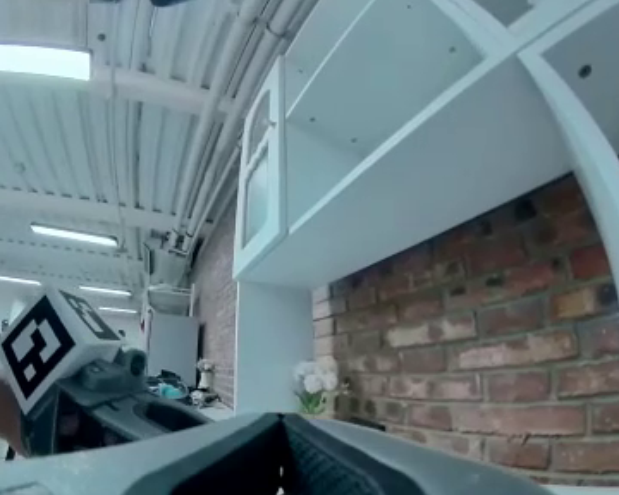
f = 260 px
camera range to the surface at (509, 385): 0.4 m.
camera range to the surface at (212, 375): 1.9 m.
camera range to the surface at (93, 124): 1.7 m.
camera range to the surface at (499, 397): 0.4 m.
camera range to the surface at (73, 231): 2.6 m.
